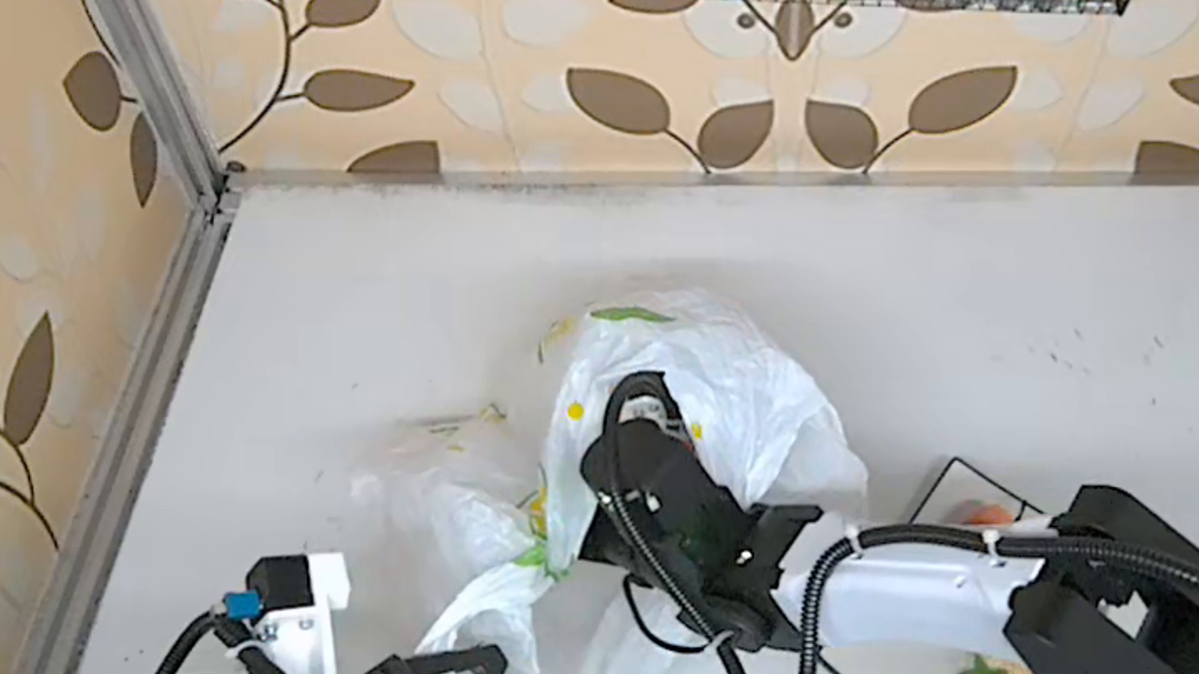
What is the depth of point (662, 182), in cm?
124.4
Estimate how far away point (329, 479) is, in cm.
101.5
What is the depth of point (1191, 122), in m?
1.208
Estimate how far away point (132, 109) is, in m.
1.160
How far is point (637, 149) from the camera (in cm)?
123.8
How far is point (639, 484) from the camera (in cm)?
71.3
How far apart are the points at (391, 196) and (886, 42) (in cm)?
51.0
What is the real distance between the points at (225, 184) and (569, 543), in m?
0.705
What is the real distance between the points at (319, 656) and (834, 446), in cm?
34.9
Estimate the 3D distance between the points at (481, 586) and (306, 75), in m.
0.673
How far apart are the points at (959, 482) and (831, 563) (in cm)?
35.6
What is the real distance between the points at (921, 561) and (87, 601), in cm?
69.9
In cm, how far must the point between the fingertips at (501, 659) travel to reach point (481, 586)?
4.8
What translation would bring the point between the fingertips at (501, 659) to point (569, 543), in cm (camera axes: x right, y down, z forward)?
3.2, -5.6, 5.9
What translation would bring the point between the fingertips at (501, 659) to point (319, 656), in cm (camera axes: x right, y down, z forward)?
-8.2, -2.2, -7.0
